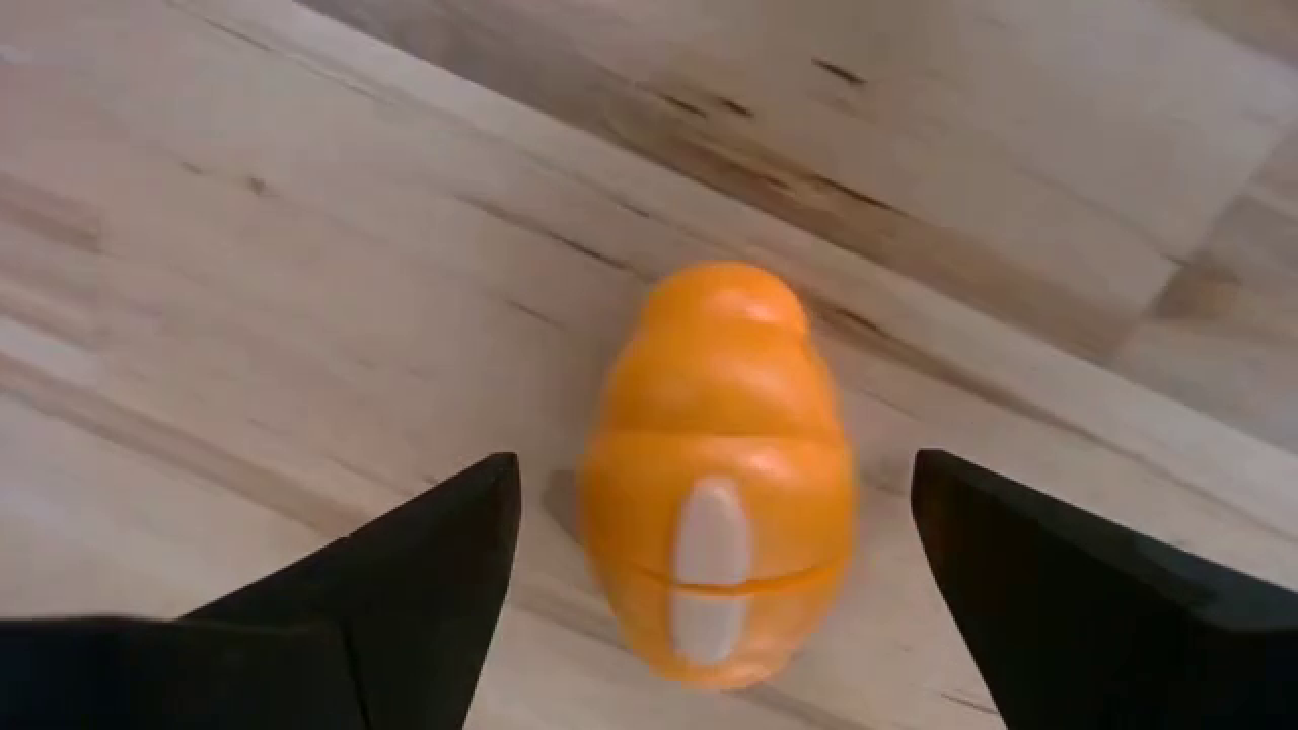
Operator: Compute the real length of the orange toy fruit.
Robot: around 0.063 m
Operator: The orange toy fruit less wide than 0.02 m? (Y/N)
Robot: N
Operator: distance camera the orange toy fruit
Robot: around 0.086 m
